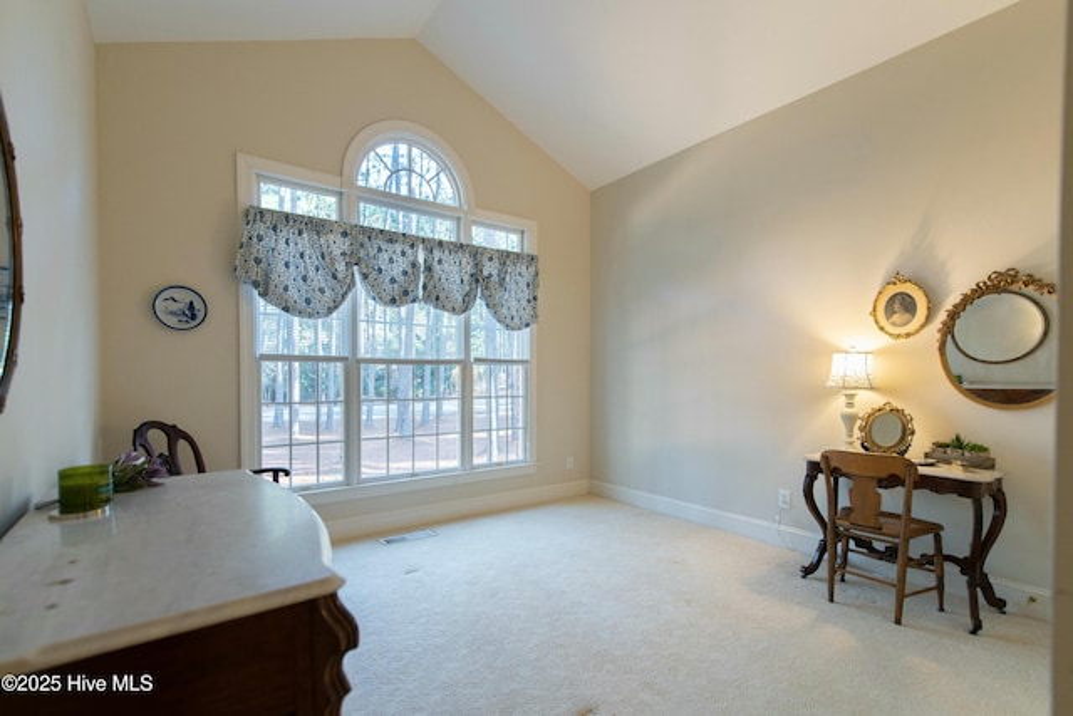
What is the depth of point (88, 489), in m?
1.41
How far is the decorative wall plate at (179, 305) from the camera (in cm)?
320.1
